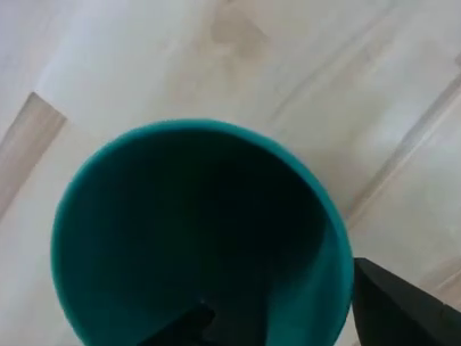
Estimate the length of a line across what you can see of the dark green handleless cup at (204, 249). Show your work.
Actual size ~ 7.7 cm
Endpoints: (60, 205), (350, 294)
Apparent size = sqrt((350 - 60)**2 + (294 - 205)**2) = 303 px
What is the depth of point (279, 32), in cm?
17.4
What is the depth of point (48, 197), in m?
0.202
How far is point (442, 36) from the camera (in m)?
0.168
